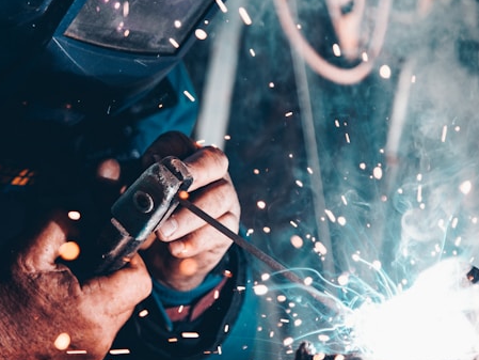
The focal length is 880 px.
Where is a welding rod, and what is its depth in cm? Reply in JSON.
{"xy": [257, 251], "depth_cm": 88.6}
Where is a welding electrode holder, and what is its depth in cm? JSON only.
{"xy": [133, 218], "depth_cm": 80.7}
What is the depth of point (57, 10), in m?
0.88
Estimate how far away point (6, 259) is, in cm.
85.4
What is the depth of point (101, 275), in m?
0.87
